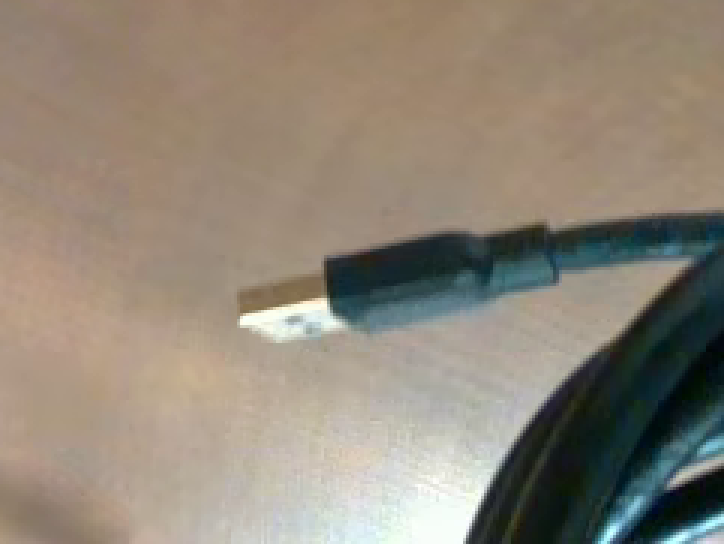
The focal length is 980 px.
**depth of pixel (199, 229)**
9.5 in

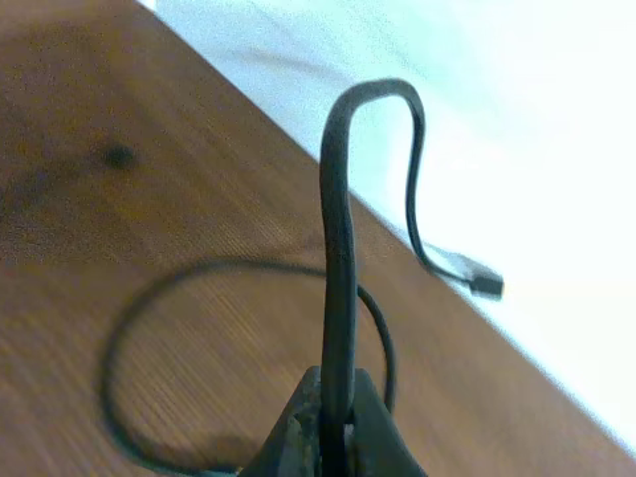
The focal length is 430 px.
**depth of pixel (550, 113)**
8.3 in

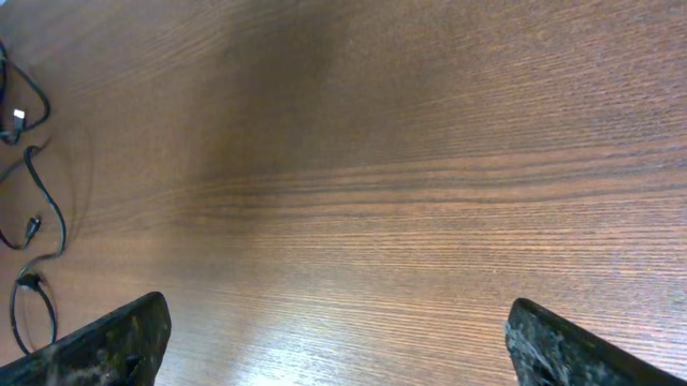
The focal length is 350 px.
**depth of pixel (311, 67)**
11.1 in

